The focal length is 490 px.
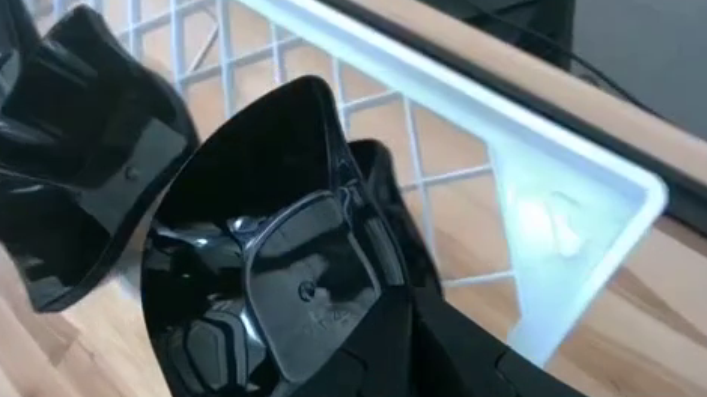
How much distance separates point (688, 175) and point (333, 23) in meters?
0.202

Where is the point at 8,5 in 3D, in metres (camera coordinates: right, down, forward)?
(-0.165, -0.092, 0.240)

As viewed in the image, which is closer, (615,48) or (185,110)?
(185,110)

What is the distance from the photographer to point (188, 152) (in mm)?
165

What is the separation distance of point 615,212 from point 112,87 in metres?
0.176

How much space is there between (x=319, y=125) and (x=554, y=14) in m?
0.662

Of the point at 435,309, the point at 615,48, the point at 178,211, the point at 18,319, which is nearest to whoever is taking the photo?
the point at 435,309

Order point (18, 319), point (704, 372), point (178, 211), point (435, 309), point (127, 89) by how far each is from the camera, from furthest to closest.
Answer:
point (18, 319)
point (704, 372)
point (127, 89)
point (178, 211)
point (435, 309)

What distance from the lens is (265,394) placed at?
12.9 centimetres

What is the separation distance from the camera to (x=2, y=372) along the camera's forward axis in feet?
1.404

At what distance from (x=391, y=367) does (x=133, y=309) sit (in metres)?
0.374

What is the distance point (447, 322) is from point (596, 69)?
1.152 m

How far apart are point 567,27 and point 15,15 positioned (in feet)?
2.305

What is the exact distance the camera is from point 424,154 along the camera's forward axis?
32.3 cm

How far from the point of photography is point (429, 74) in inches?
6.67

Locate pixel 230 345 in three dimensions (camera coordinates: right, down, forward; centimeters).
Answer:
(-3.4, 4.1, 13.5)

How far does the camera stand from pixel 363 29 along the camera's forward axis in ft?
0.612

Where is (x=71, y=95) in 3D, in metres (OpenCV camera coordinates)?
(-0.108, -0.039, 0.191)

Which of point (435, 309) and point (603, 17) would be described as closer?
point (435, 309)

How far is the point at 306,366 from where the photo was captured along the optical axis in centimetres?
12.6

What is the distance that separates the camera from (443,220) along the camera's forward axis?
0.311 meters

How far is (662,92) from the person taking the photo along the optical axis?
101.4 centimetres

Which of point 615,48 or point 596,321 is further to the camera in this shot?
point 615,48
